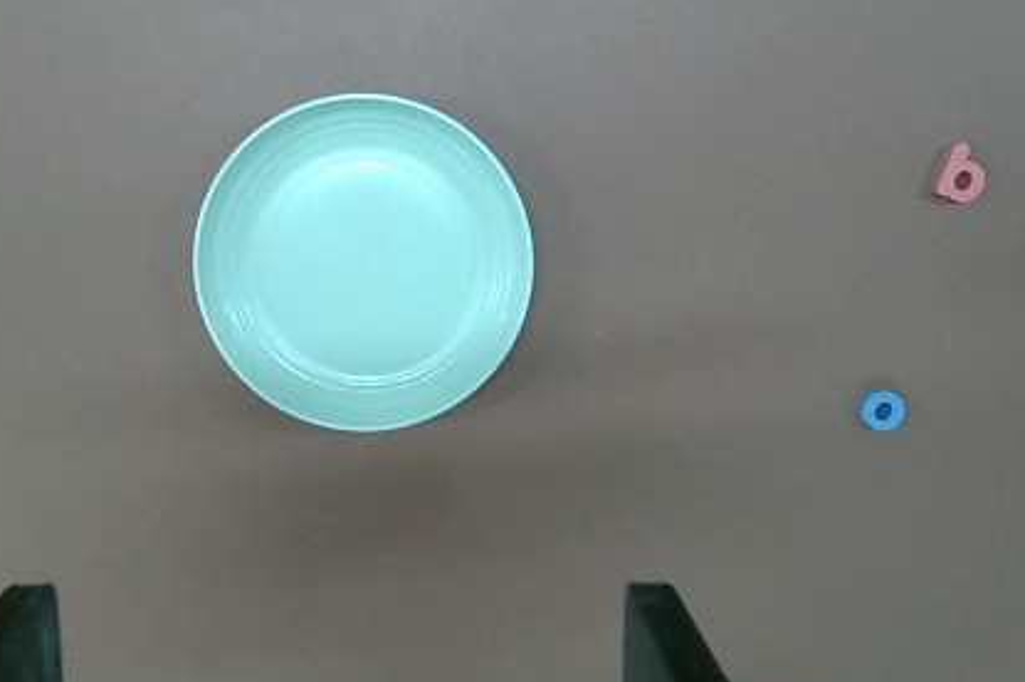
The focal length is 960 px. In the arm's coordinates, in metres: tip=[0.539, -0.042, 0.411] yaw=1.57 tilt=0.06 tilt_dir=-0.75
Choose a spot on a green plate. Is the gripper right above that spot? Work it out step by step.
Green plate: pixel (361, 233)
Going straight down, the gripper lands at: (418, 255)
Offset right in the image: about -0.034 m
Offset up in the image: about 0.014 m
Image right, in the arm's axes = (cos(yaw), sin(yaw)) = (cos(1.57), sin(1.57)) = (0.001, 1.000)
Image up, in the arm's axes = (-sin(yaw), cos(yaw)) = (-1.000, 0.001)
Move = offset right * image right + offset up * image up = -0.034 * (0.001, 1.000) + 0.014 * (-1.000, 0.001) = (-0.014, -0.034) m
Target = tip + move = (0.539, -0.042) + (-0.014, -0.034) = (0.525, -0.076) m
Distance to move = sqrt((-0.014)^2 + (-0.034)^2) = 0.037 m
Lined up (within 0.02 m)? 0.037 >= 0.02, so no
